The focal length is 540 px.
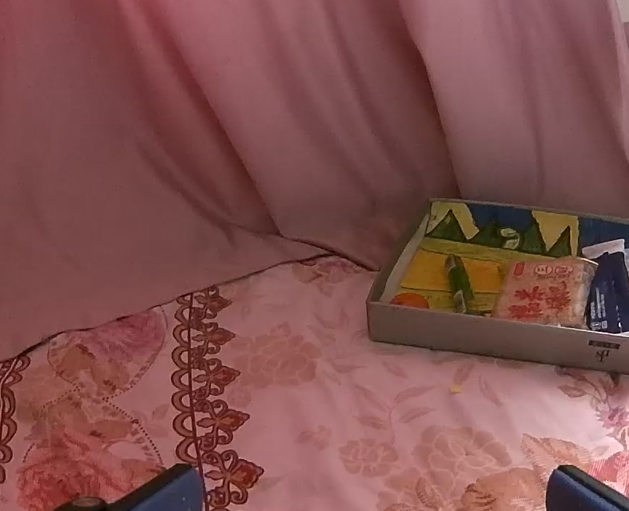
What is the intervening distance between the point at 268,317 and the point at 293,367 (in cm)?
7.2

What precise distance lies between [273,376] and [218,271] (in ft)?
0.548

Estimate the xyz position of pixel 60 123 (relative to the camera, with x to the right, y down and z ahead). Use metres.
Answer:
(-0.271, -0.147, 0.520)

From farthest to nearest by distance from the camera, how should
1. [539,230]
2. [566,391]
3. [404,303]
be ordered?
[539,230], [404,303], [566,391]

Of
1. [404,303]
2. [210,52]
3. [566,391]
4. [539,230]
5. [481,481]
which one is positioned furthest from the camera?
[539,230]

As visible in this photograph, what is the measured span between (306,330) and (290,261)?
12.7 centimetres

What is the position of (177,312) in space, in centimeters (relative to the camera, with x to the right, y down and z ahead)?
(-11.8, 4.7, 45.3)

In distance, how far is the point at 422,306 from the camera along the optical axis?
16.73 inches

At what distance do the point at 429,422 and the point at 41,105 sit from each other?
487 mm

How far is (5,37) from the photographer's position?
1.531ft

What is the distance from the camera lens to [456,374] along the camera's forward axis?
0.377 m

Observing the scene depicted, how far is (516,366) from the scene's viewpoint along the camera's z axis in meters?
0.378

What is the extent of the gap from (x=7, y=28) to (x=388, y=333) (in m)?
0.494

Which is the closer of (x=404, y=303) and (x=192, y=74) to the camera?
(x=404, y=303)

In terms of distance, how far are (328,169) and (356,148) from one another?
4.4cm

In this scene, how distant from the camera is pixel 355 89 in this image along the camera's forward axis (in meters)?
0.596

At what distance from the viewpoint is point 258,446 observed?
0.319 metres

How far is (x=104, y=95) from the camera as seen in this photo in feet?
1.747

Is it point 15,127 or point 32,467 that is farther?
point 15,127

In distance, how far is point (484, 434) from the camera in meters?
0.317

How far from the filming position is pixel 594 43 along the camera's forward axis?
0.530 m

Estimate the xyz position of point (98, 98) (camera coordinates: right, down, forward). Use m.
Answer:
(-0.232, -0.173, 0.532)

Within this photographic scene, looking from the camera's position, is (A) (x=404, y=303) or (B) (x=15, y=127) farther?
(B) (x=15, y=127)
